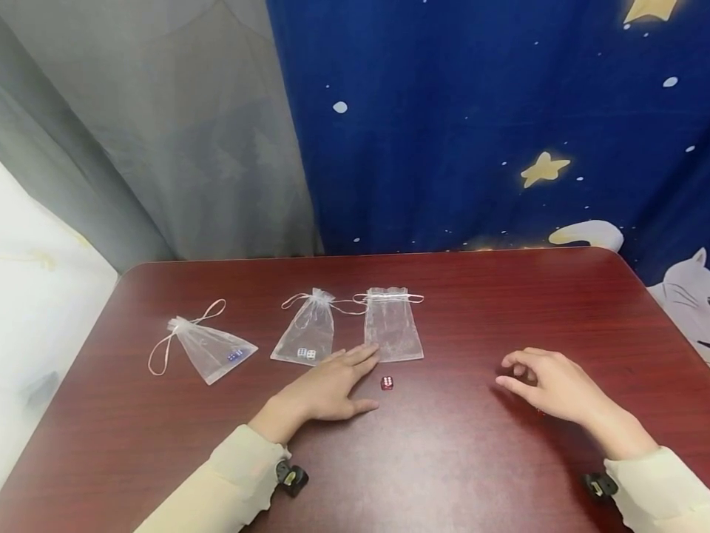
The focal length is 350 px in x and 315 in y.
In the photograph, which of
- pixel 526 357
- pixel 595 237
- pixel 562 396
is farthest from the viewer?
pixel 595 237

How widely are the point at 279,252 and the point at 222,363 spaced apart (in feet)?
0.860

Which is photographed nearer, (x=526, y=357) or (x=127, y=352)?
(x=526, y=357)

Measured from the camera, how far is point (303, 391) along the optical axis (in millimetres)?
442

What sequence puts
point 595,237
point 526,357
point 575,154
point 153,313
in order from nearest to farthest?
point 526,357 → point 575,154 → point 153,313 → point 595,237

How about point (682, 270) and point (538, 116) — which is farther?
point (682, 270)

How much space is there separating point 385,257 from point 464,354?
26.3cm

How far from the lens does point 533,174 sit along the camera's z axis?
22.04 inches

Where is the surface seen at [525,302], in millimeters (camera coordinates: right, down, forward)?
(311, 73, 629)

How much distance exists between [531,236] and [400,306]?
31.8cm

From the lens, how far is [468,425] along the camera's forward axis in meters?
0.481

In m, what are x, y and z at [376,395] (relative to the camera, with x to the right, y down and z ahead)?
(0.032, 0.210, 0.513)

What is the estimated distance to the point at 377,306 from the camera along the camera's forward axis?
1.990 feet

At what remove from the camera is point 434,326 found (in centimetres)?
60.0

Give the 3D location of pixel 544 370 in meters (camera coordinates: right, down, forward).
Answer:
(0.241, 0.146, 0.438)

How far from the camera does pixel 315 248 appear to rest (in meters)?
0.702

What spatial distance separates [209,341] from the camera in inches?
21.89

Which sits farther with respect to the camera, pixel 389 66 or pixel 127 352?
pixel 127 352

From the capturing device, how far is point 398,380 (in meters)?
0.535

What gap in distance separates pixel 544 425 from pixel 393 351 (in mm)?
236

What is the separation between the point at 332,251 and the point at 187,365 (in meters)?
0.337

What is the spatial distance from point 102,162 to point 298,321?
1.505 ft

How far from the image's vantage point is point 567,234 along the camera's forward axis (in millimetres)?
683
